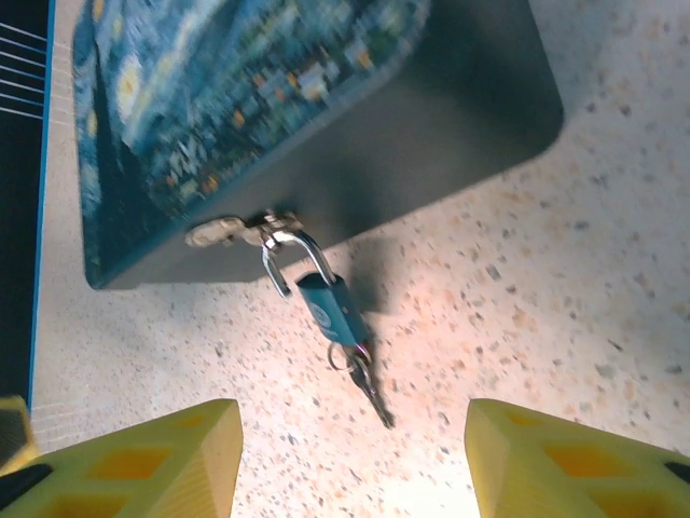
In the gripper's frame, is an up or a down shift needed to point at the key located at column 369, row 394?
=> down
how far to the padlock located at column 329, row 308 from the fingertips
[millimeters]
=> 59
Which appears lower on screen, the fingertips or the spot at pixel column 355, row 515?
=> the spot at pixel column 355, row 515
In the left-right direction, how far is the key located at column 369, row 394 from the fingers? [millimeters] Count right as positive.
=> 7
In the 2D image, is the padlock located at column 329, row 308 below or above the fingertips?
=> above
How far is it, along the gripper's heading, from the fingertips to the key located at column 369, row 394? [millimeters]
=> 54
